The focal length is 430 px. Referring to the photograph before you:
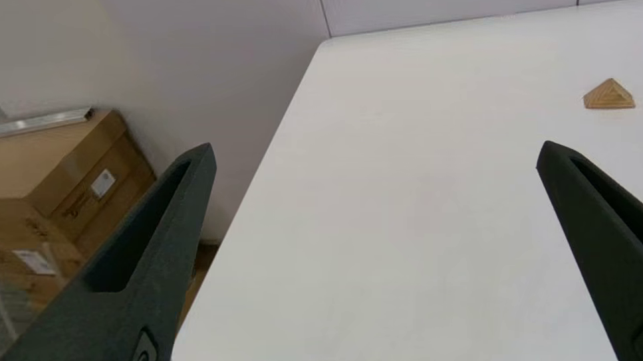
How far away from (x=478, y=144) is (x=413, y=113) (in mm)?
99

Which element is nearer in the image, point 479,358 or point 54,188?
point 479,358

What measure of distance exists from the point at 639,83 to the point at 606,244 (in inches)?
19.42

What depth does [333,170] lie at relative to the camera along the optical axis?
0.484 m

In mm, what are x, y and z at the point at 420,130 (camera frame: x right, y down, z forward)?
(117, -59, 498)

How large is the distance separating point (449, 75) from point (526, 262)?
311mm

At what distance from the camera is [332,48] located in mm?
721

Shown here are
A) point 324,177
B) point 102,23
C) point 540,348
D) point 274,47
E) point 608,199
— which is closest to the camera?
point 608,199

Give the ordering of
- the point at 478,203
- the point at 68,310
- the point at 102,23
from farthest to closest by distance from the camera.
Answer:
the point at 102,23, the point at 478,203, the point at 68,310

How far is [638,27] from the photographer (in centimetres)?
53.9

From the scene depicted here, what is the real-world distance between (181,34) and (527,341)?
0.781m

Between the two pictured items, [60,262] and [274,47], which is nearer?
[274,47]

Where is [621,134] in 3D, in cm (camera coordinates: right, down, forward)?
(30.3, -4.7, 40.9)

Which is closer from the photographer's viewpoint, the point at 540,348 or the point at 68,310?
the point at 68,310

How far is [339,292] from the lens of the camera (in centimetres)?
36.4

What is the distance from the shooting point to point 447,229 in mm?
383

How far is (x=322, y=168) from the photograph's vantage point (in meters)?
0.491

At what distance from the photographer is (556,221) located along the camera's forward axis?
357mm

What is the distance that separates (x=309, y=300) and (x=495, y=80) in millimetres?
367

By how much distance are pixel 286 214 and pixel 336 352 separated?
0.163 m

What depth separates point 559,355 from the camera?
28.0cm

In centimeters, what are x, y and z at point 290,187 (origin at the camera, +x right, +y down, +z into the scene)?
(-3.3, 0.8, 48.0)

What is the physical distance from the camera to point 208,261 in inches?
57.88
